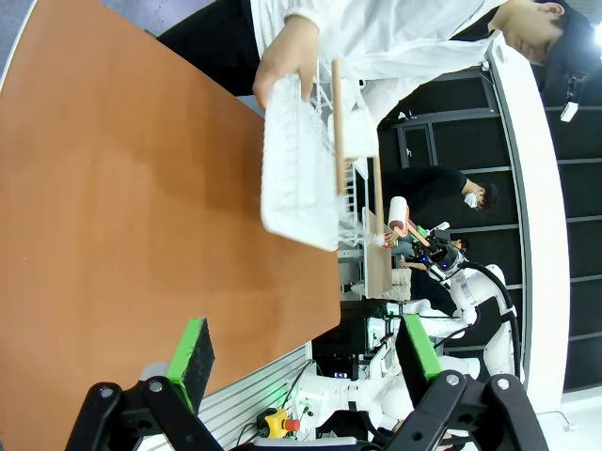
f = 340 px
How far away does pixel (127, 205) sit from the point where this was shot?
About 16.6 in.
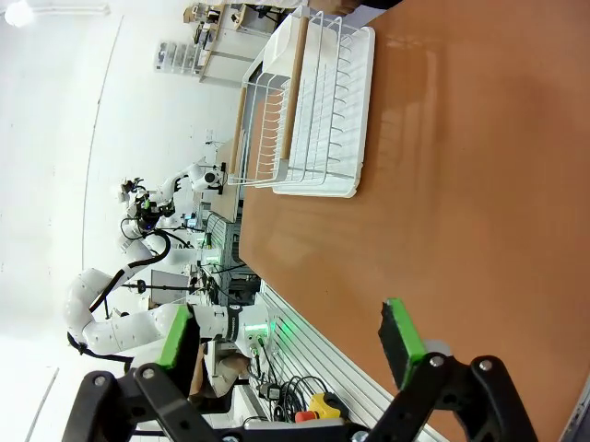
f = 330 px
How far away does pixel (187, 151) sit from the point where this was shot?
About 204.2 in.
